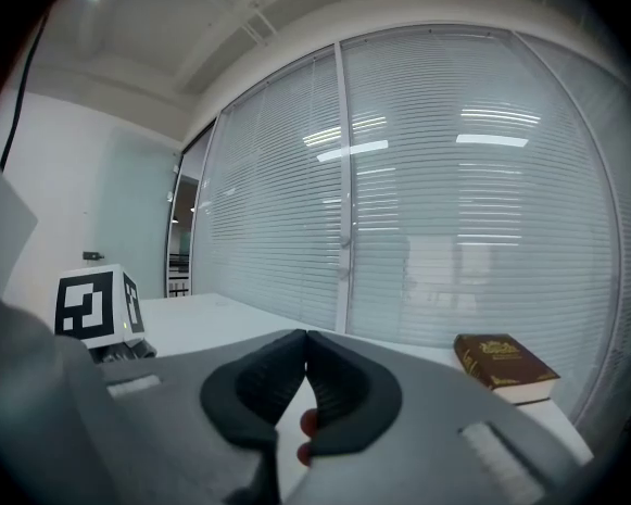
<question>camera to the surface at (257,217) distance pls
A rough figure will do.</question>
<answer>70cm</answer>
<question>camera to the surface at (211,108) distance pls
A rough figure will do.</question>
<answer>117cm</answer>
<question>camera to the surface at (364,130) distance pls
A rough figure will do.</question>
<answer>49cm</answer>
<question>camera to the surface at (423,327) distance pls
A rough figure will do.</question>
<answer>39cm</answer>
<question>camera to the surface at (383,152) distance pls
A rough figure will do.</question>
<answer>46cm</answer>
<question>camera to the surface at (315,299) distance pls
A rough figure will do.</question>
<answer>55cm</answer>
